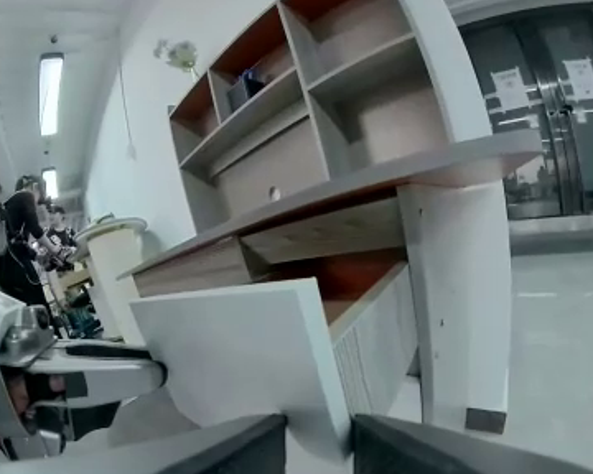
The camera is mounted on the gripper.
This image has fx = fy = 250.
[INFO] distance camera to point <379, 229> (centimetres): 20.0
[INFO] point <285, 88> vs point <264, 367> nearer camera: point <264, 367>
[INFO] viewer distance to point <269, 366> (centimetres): 10.0
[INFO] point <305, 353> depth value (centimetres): 9.1
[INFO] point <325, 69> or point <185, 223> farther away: point <185, 223>
